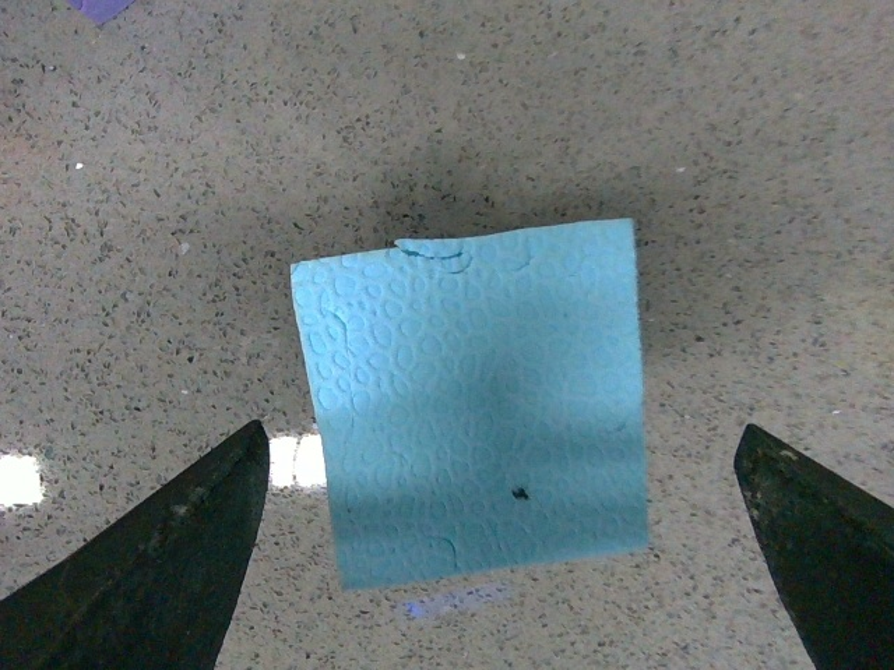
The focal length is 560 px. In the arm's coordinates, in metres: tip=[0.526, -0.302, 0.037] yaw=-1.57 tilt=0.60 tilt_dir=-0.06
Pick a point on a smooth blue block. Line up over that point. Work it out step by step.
Smooth blue block: pixel (472, 363)
Going straight down, the gripper lands at: (502, 444)
Gap right in the image ≈ -0.006 m
Gap up in the image ≈ 0.014 m
Image right, in the arm's axes = (cos(yaw), sin(yaw)) = (cos(-1.57), sin(-1.57)) = (0.001, -1.000)
Image up, in the arm's axes = (-sin(yaw), cos(yaw)) = (1.000, 0.001)
Move = gap right · image right + gap up · image up = -0.006 · (0.001, -1.000) + 0.014 · (1.000, 0.001) = (0.014, 0.006) m
New position = tip + move = (0.526, -0.302) + (0.014, 0.006) = (0.540, -0.296) m
Length of the move = √(0.014² + 0.006²) = 0.015 m
Lined up already (within 0.02 m)? 0.015 < 0.02, so yes
